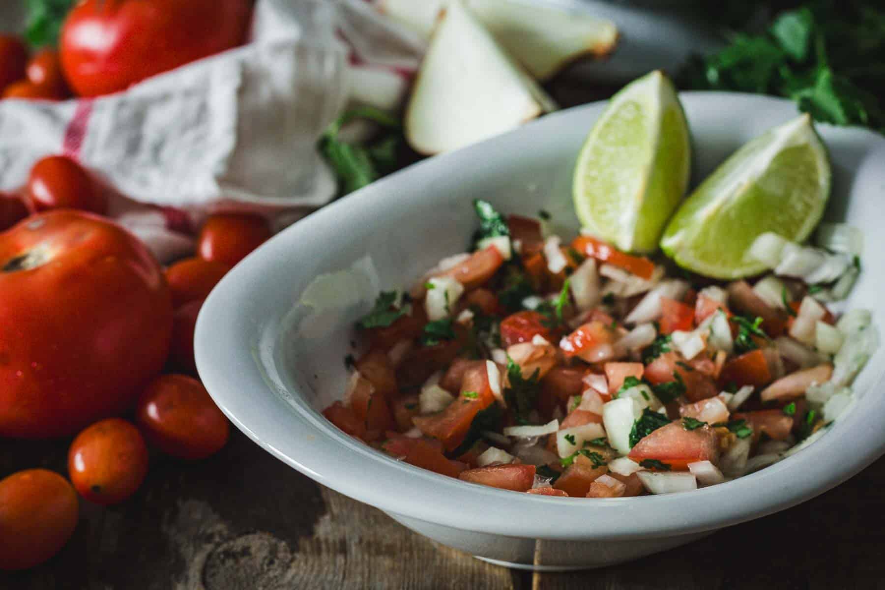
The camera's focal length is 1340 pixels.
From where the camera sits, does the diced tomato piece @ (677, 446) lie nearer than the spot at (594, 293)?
Yes.
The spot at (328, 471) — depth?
Around 29.0 centimetres.
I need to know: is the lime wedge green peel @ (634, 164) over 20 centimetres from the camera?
Yes.
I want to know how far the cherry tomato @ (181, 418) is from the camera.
Close to 36.3 centimetres.
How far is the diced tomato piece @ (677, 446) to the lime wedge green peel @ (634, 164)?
I get 9.2 centimetres.
